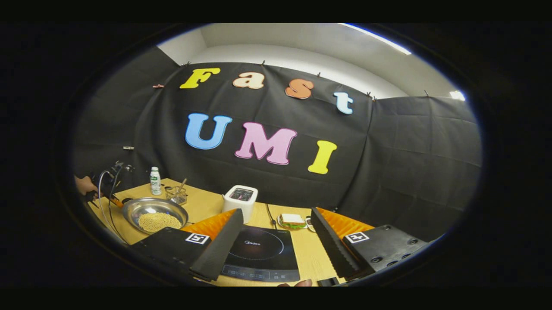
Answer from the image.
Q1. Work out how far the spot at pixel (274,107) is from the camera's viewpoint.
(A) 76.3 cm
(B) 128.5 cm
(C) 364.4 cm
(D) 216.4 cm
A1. (A)

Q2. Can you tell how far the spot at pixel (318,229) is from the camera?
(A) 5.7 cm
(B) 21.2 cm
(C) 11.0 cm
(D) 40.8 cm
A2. (C)

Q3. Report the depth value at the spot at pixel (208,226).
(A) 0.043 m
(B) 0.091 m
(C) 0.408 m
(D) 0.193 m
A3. (B)

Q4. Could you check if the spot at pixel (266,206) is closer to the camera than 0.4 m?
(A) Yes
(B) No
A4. (B)

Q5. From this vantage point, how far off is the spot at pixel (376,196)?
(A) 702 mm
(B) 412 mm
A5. (A)

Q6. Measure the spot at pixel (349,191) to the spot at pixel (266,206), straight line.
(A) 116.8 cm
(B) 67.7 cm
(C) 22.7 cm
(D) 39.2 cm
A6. (B)

